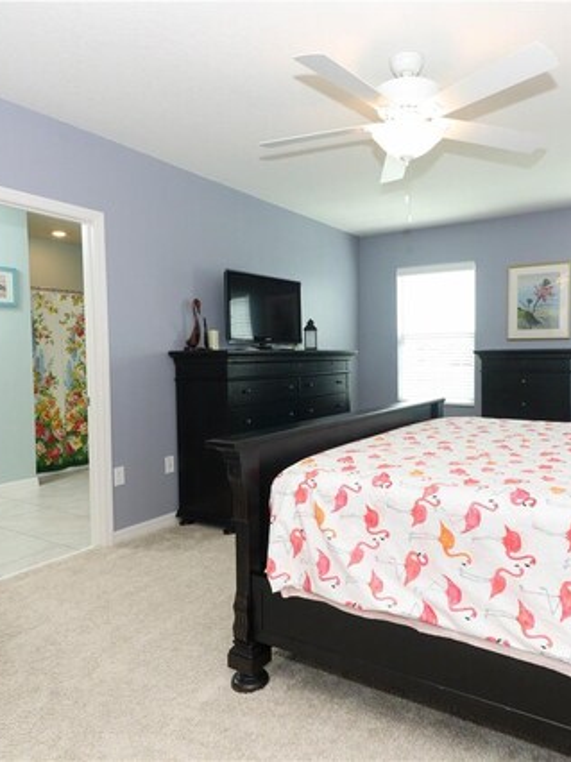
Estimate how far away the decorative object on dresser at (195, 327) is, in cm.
396.1
